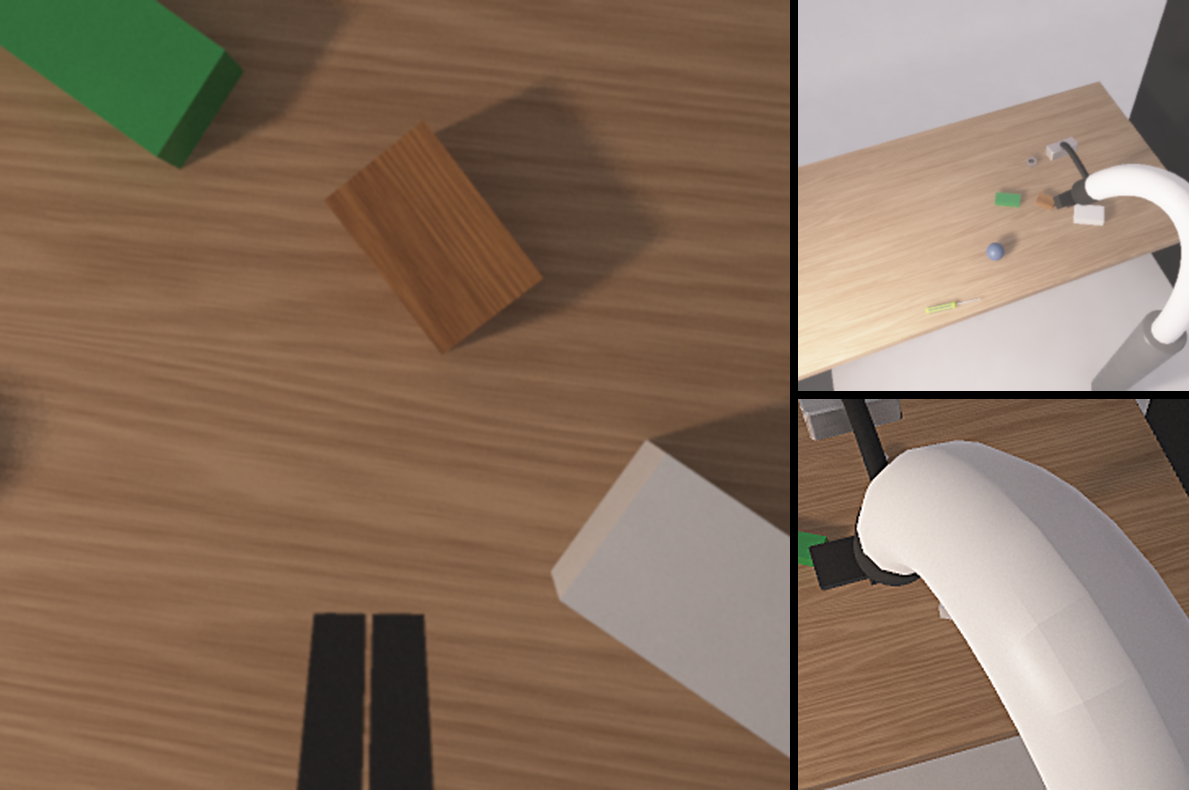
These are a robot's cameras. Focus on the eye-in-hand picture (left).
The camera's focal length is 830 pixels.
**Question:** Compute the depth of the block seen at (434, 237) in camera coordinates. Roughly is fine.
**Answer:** 0.19 metres

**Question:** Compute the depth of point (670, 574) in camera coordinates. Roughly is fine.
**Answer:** 0.19 metres

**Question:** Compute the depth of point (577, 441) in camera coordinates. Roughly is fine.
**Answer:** 0.21 metres

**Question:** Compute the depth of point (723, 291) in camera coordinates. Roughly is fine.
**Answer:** 0.20 metres

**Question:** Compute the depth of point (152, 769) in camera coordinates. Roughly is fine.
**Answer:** 0.23 metres

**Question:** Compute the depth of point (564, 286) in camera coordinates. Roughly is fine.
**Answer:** 0.21 metres

